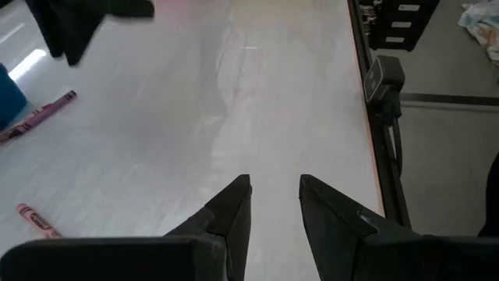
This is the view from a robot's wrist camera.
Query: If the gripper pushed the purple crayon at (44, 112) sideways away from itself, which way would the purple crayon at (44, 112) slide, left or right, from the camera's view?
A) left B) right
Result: A) left
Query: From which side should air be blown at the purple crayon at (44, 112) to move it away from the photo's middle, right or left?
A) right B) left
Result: A) right
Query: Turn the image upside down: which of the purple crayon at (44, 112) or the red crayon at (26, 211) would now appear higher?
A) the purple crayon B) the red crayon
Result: B) the red crayon
